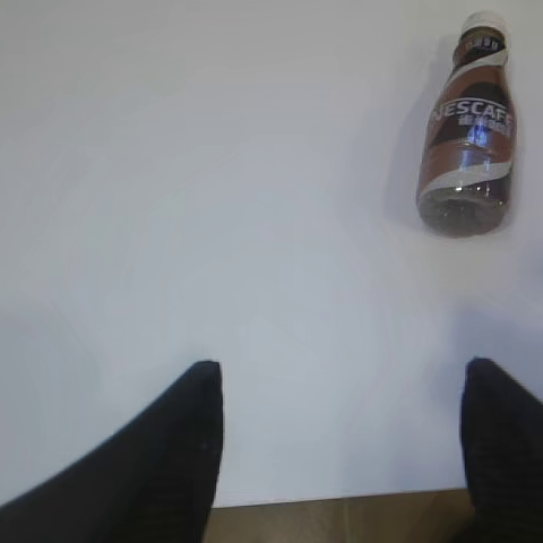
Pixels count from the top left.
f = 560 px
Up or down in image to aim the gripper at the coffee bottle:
up
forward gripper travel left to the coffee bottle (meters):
0.25
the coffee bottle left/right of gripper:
right
